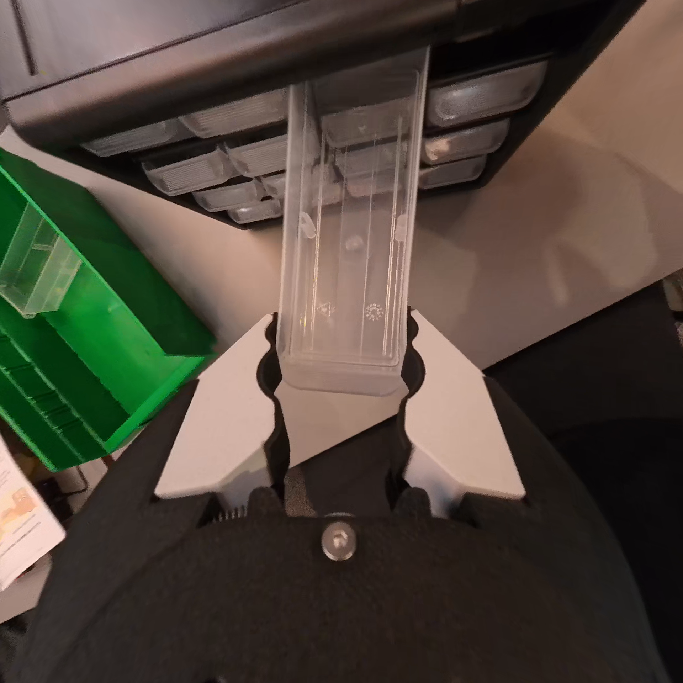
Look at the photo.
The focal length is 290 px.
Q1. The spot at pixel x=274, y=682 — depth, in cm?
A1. 3.6

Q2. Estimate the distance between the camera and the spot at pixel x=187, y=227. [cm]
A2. 35.1

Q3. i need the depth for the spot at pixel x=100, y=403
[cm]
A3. 39.3

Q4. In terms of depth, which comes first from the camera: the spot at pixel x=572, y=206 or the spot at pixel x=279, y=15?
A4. spot at pixel x=279, y=15

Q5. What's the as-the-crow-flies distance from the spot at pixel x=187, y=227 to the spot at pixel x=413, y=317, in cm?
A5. 34.3

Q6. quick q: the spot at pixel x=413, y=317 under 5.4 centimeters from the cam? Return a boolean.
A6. false

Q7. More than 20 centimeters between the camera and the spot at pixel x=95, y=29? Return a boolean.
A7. false

